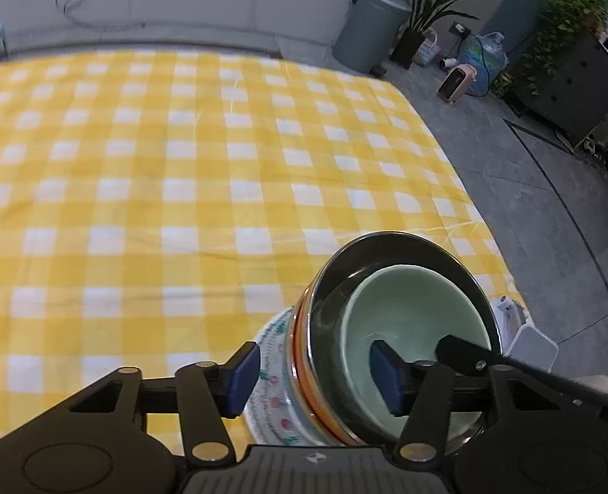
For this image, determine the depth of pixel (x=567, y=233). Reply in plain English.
In this image, the depth of pixel (x=567, y=233) is roughly 145.8 cm.
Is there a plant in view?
Yes, there is.
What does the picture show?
A robot gripper is over a stack of nested bowls on a table with a checkered cloth, with a grey floor and plants in the background.
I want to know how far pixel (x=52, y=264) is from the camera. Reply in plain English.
The camera is separated from pixel (x=52, y=264) by 22.9 cm.
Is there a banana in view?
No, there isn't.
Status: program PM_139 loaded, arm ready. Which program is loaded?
PM_139
